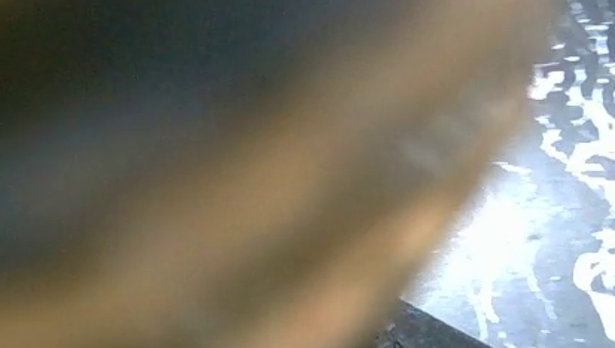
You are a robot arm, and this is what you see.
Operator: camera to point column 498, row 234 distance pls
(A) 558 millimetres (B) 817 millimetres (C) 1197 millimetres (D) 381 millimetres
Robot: D
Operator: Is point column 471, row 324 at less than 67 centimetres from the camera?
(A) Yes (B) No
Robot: A
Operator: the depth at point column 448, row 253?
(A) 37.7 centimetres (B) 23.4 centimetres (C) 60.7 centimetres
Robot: A
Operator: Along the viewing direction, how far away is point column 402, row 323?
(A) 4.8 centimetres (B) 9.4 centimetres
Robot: B
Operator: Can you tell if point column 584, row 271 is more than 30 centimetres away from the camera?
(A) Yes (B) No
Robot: A
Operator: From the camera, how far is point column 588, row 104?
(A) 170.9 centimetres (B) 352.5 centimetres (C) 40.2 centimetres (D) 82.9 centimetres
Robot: C
